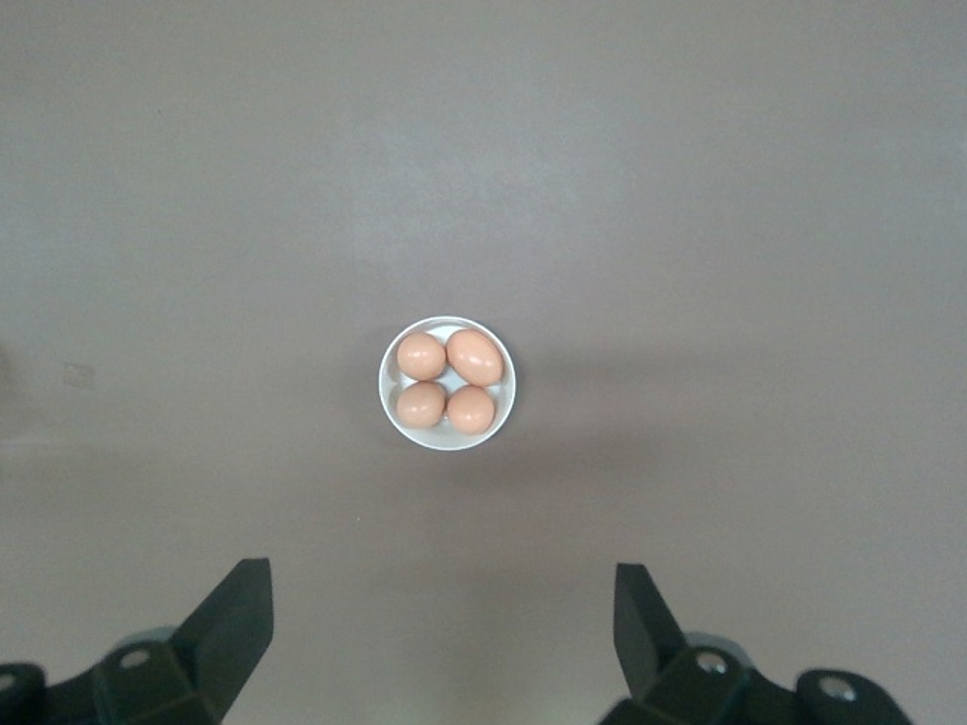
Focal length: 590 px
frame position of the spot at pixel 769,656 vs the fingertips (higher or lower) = lower
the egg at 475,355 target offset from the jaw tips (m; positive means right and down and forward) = +0.00, -0.03, +0.35
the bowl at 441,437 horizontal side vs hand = left
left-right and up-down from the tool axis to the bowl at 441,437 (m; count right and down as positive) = -0.03, +0.05
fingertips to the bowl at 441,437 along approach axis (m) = 0.36
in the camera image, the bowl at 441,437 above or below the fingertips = above
